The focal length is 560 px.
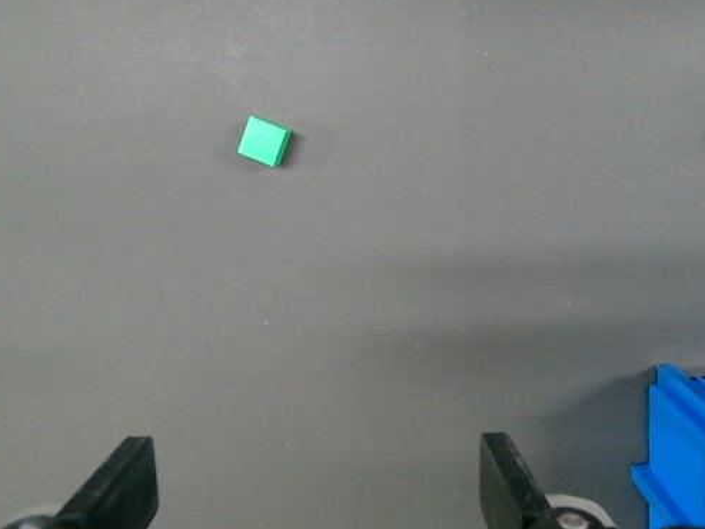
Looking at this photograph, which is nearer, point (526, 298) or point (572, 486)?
point (526, 298)

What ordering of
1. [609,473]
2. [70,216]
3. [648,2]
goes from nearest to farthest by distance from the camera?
1. [648,2]
2. [70,216]
3. [609,473]

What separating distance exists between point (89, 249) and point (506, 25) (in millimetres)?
461

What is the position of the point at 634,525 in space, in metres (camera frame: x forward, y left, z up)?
(0.610, -0.313, -0.290)

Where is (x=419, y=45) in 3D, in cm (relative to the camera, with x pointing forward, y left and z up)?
(50.3, -6.1, 20.0)

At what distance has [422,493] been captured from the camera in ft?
2.02

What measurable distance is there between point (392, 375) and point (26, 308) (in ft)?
1.29

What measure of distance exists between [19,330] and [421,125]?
47.3cm

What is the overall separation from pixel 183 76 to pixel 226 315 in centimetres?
23.8

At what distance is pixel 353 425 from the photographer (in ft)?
1.96

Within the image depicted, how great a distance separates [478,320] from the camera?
1.849ft

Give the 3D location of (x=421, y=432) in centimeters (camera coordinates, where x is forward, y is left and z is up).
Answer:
(59.6, -7.4, -18.1)

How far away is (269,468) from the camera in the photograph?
61.6 cm

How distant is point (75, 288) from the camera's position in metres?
0.58

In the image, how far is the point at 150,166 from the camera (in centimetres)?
54.2

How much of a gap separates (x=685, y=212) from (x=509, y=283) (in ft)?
0.59

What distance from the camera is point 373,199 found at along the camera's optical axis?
539 mm

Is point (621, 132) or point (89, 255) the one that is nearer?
point (621, 132)

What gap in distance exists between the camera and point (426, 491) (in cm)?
61.3

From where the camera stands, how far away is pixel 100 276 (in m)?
0.57

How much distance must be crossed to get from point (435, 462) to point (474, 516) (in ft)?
0.27

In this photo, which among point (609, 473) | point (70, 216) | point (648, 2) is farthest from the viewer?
point (609, 473)

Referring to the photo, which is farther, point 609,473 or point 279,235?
point 609,473
